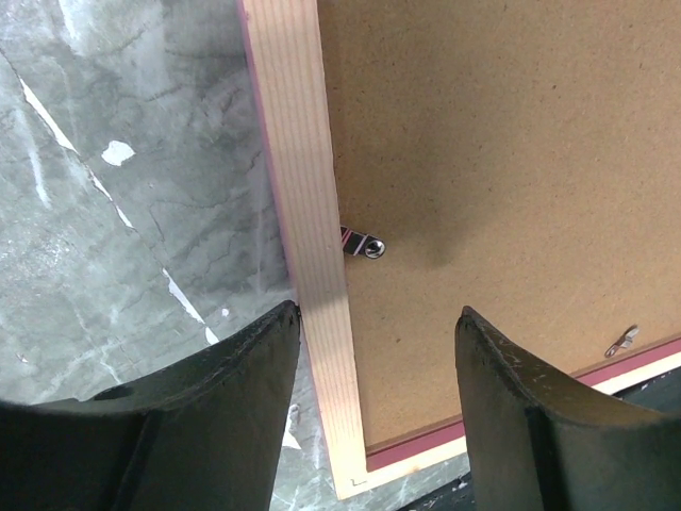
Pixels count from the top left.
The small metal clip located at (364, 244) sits 2 centimeters from the gripper's fingertips.
